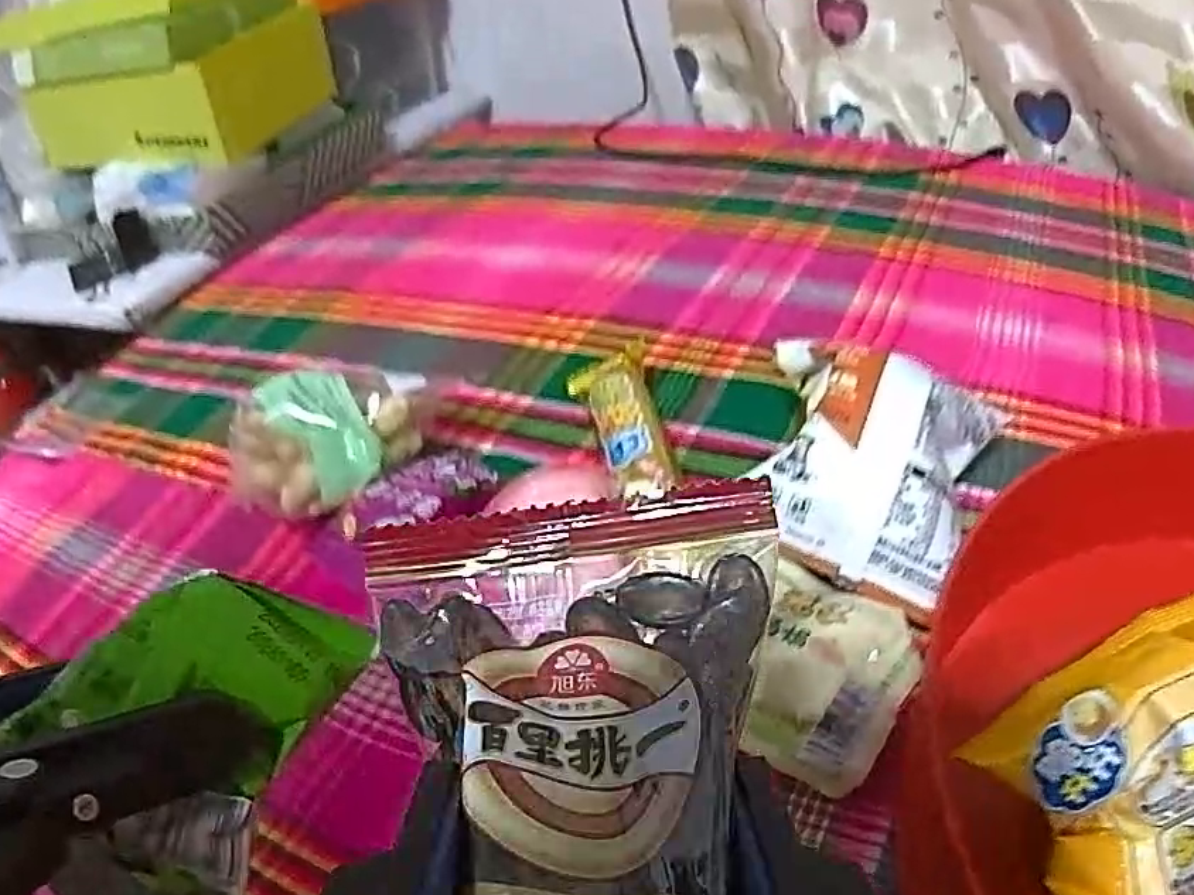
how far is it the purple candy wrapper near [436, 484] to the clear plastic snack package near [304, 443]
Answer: 0.058 metres
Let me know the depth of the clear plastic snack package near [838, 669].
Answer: 0.225 metres
